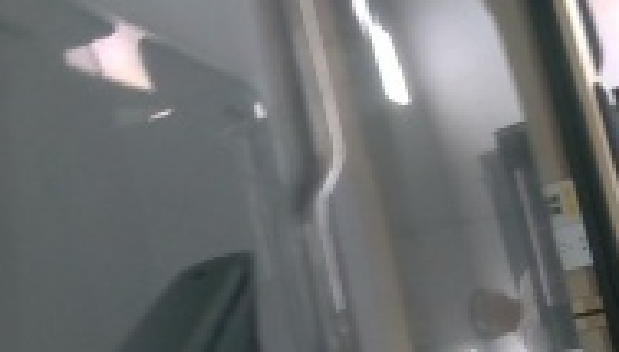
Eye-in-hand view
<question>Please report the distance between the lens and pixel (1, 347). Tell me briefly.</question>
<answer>Its depth is about 172 mm.</answer>
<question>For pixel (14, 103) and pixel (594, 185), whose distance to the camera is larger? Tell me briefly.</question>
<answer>Pixel (594, 185) is further away.</answer>
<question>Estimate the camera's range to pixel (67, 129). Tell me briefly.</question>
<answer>216 mm, roughly.</answer>
